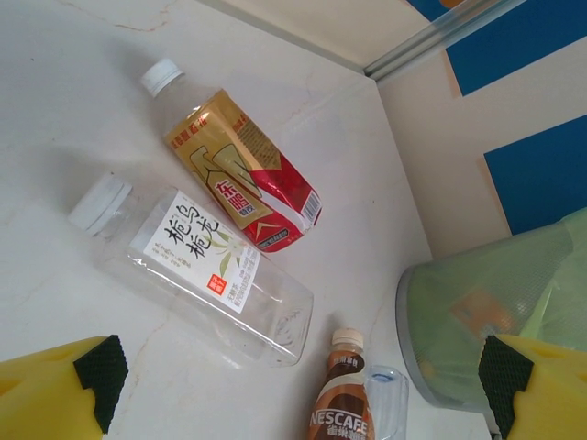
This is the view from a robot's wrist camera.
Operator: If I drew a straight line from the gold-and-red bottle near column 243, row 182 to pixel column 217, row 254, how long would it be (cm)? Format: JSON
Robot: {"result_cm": 6.8}
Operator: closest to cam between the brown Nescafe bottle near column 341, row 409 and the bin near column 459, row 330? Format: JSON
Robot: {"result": "brown Nescafe bottle"}
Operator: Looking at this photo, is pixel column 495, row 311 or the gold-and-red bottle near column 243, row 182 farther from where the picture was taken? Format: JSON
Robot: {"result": "pixel column 495, row 311"}
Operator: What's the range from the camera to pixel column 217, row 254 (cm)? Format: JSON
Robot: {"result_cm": 25.4}
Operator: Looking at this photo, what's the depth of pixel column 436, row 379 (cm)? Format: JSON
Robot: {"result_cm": 46.5}
